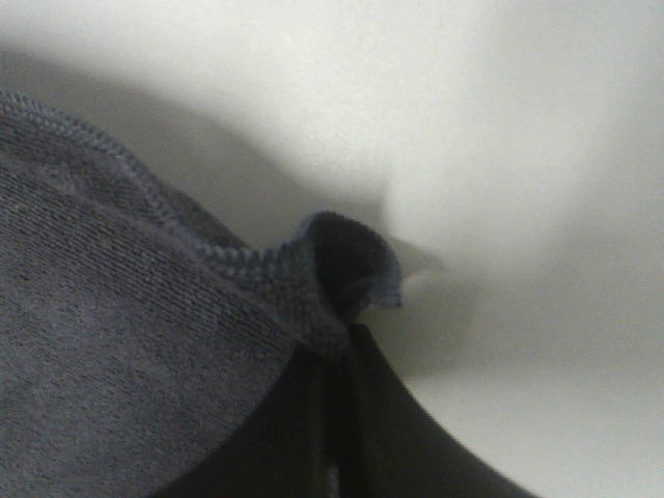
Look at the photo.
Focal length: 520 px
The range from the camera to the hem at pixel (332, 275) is 12.3 centimetres.
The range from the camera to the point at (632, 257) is 10.3 centimetres.
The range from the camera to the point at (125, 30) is 12.1 centimetres.
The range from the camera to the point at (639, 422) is 11.1 centimetres.
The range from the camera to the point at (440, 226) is 11.2 centimetres.
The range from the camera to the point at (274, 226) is 12.5 centimetres.
